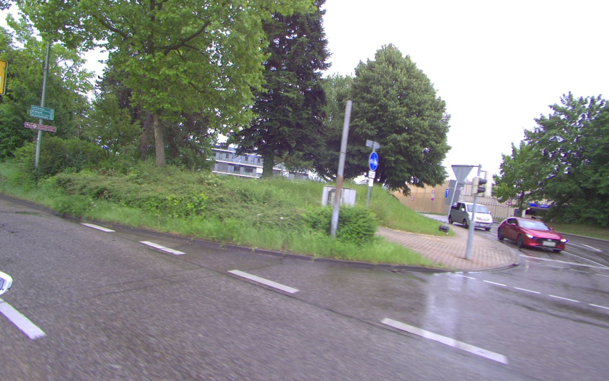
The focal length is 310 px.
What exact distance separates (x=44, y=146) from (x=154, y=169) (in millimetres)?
6019

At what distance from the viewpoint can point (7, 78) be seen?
19221 millimetres

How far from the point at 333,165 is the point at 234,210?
79.9 ft

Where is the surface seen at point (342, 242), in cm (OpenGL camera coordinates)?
(100, -115, -867)

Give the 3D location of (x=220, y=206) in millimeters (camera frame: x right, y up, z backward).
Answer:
(-2662, -226, -9734)

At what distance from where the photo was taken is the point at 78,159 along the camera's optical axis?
1404cm

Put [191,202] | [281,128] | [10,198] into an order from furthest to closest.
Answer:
[281,128]
[10,198]
[191,202]

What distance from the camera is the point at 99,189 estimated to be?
34.0 feet

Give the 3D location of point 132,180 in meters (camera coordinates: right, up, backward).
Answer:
(-6.20, 0.65, -11.22)

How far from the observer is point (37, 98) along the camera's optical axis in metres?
16.1

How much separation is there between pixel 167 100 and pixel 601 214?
37.4 metres

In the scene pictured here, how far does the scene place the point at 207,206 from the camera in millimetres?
9496

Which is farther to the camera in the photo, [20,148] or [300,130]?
[300,130]

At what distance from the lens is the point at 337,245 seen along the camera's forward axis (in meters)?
8.19

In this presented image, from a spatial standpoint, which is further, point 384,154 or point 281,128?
point 384,154

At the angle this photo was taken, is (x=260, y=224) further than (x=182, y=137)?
No

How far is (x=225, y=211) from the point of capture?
9.23m

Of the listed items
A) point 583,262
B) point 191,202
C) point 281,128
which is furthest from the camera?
point 281,128

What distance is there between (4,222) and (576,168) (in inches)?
1716

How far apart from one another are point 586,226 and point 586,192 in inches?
302

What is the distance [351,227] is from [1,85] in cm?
2327

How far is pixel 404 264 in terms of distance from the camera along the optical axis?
846cm

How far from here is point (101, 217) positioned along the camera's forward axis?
9.34 meters
